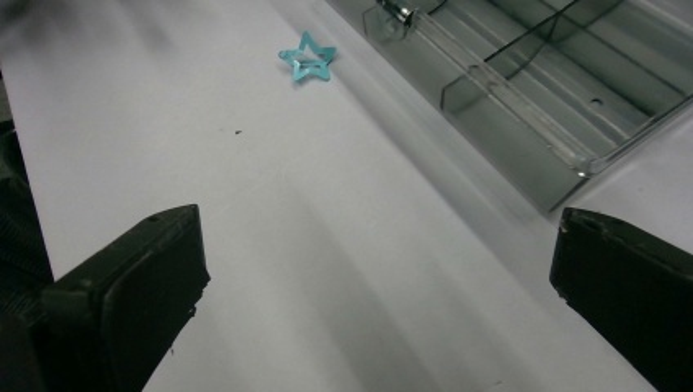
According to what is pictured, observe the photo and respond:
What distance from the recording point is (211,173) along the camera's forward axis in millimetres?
178

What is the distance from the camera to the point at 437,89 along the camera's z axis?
0.571 feet

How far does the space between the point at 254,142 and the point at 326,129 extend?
3.7 cm

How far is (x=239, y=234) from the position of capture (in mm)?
162

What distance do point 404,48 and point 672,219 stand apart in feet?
0.453

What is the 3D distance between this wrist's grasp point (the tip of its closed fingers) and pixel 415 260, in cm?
4.2

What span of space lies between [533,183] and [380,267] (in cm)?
6.7

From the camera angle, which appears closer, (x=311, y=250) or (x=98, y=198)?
(x=311, y=250)

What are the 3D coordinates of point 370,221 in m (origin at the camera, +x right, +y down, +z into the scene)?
(0.010, 0.011, 0.154)

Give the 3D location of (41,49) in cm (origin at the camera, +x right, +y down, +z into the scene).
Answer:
(-20.9, -10.0, 24.3)

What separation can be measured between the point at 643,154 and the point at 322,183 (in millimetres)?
135

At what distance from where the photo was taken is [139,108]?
20.4 cm

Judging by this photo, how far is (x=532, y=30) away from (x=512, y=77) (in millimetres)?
25

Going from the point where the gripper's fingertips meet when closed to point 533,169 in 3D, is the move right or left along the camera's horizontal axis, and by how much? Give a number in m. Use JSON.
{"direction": "right", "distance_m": 0.057}

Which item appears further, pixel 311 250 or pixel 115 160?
pixel 115 160

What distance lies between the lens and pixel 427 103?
172 millimetres

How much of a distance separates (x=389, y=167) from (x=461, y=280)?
0.188ft

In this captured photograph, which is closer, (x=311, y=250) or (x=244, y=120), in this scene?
(x=311, y=250)

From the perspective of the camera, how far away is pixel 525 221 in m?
0.142

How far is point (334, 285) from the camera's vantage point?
0.477 feet

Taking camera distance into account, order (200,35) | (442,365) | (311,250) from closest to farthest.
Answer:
(442,365) → (311,250) → (200,35)

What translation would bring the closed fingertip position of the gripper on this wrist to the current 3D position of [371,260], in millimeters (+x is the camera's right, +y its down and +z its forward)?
(2, 20, 34)

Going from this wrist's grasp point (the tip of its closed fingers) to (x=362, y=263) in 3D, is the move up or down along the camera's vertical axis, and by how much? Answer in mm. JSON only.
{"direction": "down", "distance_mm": 22}

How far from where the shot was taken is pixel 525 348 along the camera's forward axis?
0.410 feet

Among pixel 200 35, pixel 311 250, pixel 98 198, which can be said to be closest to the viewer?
pixel 311 250

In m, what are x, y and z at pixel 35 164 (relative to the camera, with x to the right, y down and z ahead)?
(-0.178, -0.018, 0.202)

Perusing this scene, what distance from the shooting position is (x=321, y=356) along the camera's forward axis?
0.445ft
